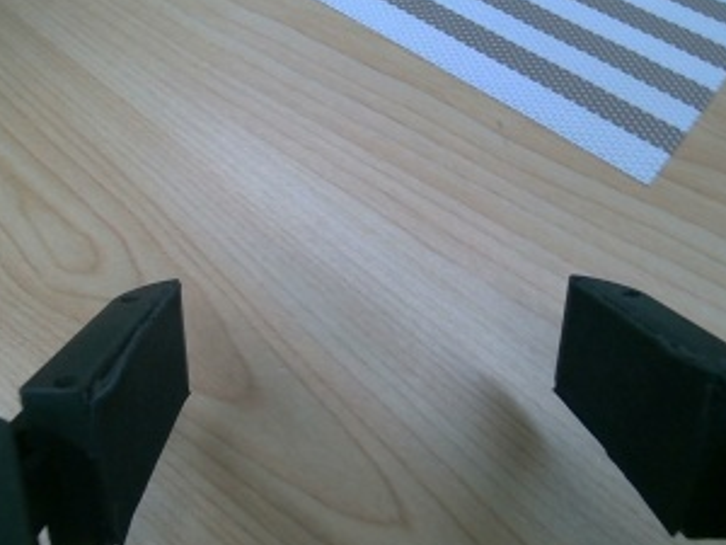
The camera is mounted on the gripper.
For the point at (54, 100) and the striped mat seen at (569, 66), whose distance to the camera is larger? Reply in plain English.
That would be the striped mat seen at (569, 66).

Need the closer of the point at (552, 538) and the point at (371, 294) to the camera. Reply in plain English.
The point at (552, 538) sits closer.

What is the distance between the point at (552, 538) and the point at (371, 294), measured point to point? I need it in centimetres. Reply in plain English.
approx 6.3 cm

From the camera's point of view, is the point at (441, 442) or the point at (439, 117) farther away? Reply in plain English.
The point at (439, 117) is deeper.

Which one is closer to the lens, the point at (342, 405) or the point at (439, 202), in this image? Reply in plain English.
Going with the point at (342, 405).

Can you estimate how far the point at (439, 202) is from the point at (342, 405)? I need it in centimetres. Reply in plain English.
The distance is about 6.0 cm.

